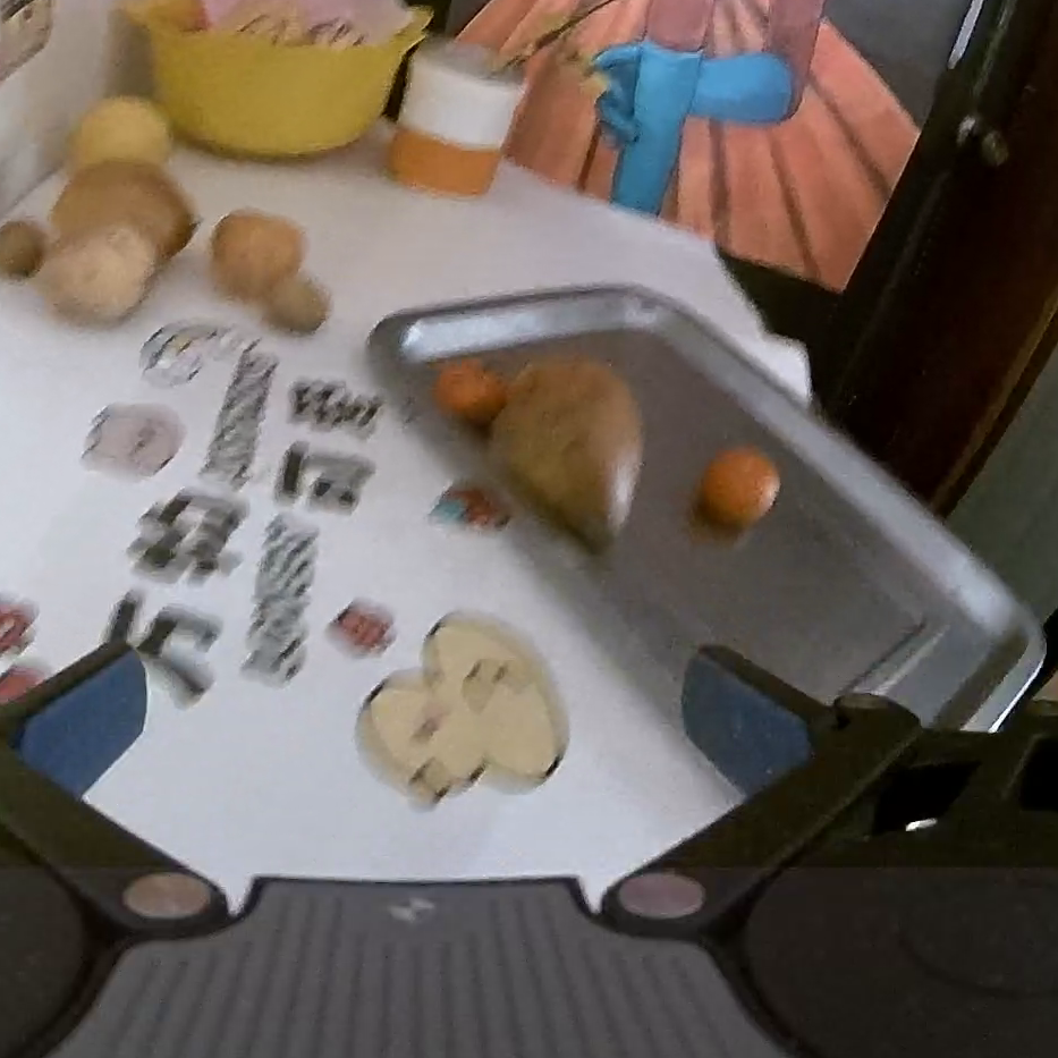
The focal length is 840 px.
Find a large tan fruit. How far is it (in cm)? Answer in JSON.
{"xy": [567, 441], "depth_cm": 29.8}
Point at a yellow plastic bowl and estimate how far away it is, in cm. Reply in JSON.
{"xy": [234, 93], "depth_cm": 49.4}
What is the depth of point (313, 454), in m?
0.314
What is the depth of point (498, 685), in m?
0.246
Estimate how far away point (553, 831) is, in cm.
20.8
